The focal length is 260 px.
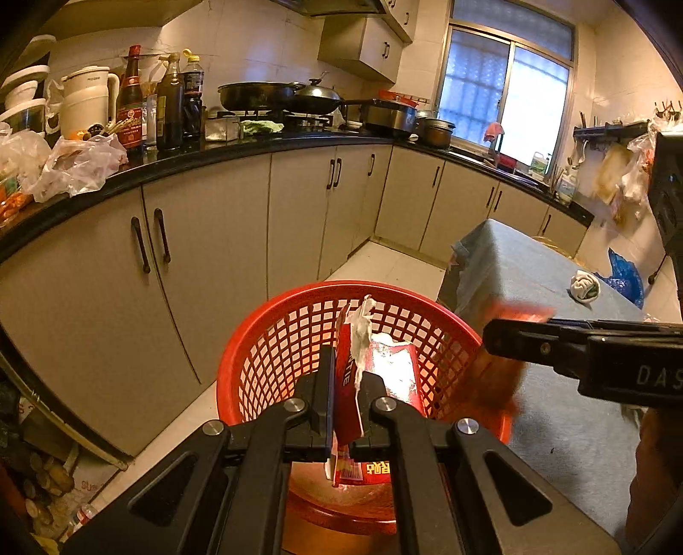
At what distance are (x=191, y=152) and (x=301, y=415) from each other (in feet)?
1.83

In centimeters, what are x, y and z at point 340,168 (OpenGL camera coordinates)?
(0.2, 47.9, -102.5)

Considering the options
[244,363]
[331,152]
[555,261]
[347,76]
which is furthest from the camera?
[347,76]

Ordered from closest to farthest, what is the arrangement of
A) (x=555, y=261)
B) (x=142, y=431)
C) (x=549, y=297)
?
1. (x=549, y=297)
2. (x=555, y=261)
3. (x=142, y=431)

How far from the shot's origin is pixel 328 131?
100.4cm

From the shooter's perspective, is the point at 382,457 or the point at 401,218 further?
the point at 401,218

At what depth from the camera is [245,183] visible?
627 mm

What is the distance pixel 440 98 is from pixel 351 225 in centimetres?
149.5

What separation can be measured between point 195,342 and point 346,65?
5.959ft

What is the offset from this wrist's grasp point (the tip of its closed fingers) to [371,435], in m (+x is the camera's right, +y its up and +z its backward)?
(0.010, -0.012, 0.060)

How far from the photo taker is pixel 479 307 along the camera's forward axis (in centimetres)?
33.6

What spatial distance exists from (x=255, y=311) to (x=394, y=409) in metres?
0.15

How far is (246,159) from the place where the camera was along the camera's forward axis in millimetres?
586

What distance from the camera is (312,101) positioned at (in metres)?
1.01

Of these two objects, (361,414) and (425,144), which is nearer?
(361,414)

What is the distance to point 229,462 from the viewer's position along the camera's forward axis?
2.38 inches

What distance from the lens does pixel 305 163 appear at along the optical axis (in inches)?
32.48

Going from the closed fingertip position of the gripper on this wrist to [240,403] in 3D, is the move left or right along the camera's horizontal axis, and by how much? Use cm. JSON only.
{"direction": "left", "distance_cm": 6.3}

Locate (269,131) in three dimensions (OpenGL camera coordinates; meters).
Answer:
(-0.216, 0.469, -0.694)

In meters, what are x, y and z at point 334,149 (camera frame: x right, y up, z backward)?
(-0.022, 0.528, -0.941)

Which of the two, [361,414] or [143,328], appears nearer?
[361,414]

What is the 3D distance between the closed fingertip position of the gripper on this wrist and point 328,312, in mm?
116

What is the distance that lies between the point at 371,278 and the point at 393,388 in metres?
1.44

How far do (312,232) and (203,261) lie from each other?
55.7 cm

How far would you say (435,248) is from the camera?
1.72m

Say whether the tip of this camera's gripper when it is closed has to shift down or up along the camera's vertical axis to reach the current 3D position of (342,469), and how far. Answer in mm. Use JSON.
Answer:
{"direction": "down", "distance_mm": 41}

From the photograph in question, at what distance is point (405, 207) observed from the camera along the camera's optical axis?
168.9 cm
